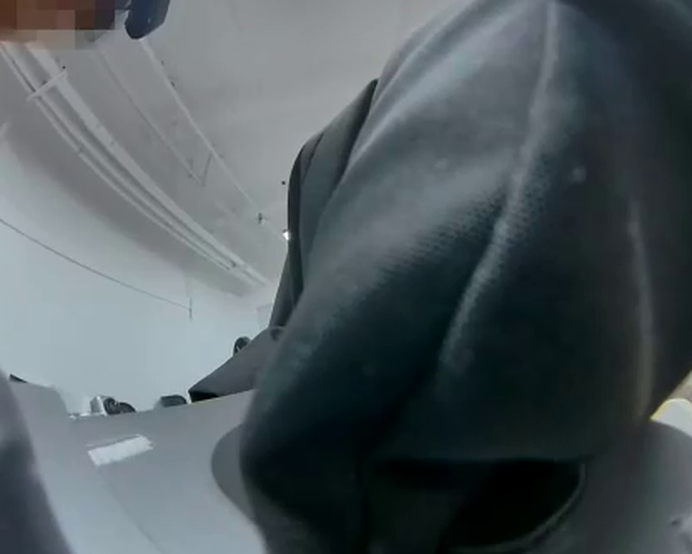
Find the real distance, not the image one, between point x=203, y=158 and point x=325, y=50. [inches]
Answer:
The distance is about 70.9 in.
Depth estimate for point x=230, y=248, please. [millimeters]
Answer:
That's 3864 mm.
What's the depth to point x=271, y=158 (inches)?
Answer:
Depth: 116.0 in.
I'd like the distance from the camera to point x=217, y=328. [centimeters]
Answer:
Estimated at 323.3 cm.
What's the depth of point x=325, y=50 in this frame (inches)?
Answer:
About 70.4 in.
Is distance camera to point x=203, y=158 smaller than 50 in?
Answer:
No
